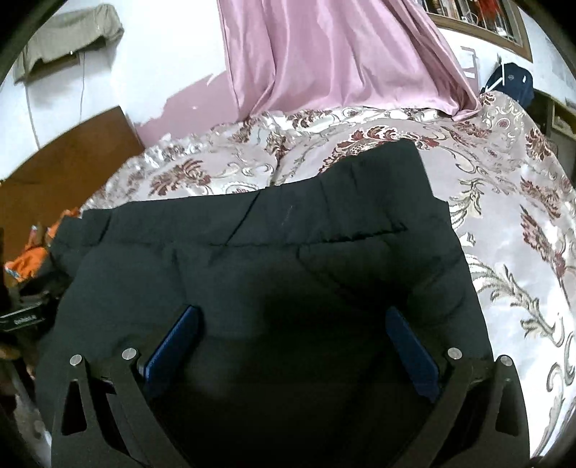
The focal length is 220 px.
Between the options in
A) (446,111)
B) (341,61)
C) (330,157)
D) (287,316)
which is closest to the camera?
(287,316)

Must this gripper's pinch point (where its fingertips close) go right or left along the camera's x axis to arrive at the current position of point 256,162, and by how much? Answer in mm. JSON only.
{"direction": "left", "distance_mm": 72}

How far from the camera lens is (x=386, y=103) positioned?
0.722 meters

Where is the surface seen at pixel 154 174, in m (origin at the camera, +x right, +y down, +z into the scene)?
(-0.364, -0.185, 0.500)

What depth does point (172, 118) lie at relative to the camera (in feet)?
3.520

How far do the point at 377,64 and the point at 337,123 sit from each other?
0.374m

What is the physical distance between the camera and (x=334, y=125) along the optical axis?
66.6 cm

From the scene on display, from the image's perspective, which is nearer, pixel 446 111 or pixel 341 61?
pixel 446 111

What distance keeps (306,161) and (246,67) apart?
755 millimetres

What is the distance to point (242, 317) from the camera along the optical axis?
0.112m

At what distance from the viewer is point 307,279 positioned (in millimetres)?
118

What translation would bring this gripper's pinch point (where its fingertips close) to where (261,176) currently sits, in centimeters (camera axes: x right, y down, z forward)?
(-5.6, -16.6, 28.9)

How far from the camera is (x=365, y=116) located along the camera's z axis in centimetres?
63.5

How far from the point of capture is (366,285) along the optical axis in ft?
0.373

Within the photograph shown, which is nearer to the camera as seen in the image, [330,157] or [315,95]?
[330,157]

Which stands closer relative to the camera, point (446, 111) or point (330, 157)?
point (330, 157)

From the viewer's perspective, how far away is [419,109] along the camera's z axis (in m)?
0.595

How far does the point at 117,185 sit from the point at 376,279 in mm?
1229

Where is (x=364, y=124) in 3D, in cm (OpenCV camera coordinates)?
(13.7, -21.3, 34.3)

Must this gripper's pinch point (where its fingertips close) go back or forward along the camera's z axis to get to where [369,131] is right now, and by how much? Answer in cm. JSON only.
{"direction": "forward", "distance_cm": 18.7}

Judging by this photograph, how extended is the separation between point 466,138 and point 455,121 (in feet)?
0.680

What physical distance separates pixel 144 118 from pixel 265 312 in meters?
1.602

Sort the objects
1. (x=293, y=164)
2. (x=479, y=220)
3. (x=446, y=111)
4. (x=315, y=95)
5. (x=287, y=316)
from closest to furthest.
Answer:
1. (x=287, y=316)
2. (x=479, y=220)
3. (x=293, y=164)
4. (x=446, y=111)
5. (x=315, y=95)

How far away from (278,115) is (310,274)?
77.6 cm

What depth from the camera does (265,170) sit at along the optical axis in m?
0.429

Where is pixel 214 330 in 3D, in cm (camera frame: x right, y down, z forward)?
(-4.0, 4.7, 10.9)

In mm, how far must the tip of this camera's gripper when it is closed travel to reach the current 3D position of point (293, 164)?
322
